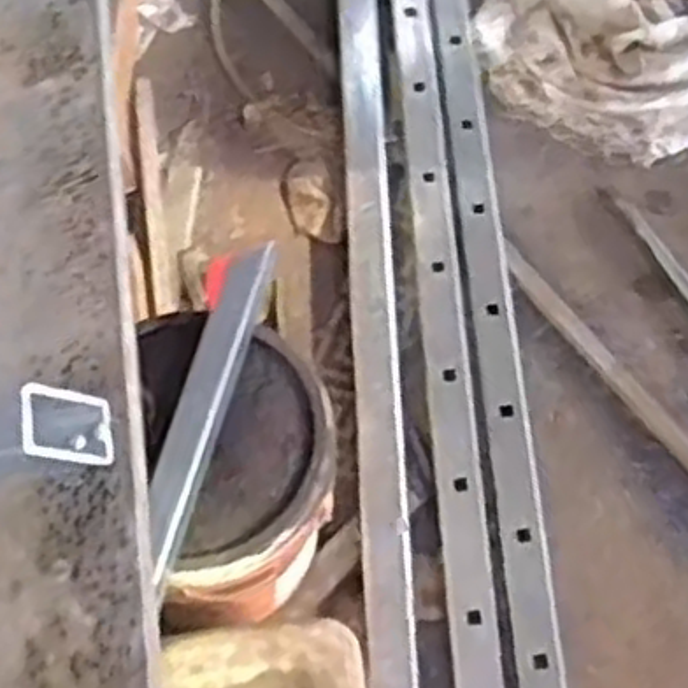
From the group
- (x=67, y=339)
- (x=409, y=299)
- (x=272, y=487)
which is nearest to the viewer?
(x=67, y=339)

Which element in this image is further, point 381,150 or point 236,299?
point 381,150

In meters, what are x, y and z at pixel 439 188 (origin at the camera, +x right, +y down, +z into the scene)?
(0.140, -0.227, 1.644)

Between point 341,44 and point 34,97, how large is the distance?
1.072m

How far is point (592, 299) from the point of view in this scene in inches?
63.34

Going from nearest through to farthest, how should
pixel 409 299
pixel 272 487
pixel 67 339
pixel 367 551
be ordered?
pixel 67 339 < pixel 272 487 < pixel 367 551 < pixel 409 299

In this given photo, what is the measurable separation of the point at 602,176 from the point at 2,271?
1.170m

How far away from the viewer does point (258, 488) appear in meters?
1.164

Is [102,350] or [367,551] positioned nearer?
[102,350]

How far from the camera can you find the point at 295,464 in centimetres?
118.3

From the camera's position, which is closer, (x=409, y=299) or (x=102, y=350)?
(x=102, y=350)

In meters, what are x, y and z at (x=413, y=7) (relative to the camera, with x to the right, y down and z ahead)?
(0.111, -0.537, 1.791)

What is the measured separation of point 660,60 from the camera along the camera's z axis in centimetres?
179.7

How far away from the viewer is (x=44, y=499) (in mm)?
666

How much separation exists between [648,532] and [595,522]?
7.2 cm

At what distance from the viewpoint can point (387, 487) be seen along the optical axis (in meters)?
1.473

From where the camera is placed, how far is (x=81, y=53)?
0.800m

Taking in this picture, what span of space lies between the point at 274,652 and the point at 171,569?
0.125m

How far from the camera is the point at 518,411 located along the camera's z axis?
152.2 centimetres

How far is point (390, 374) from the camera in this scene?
5.070ft

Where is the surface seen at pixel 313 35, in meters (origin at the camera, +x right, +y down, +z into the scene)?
(-0.047, -0.488, 1.788)

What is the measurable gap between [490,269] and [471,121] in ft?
0.815

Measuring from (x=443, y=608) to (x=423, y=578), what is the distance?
4.3 cm
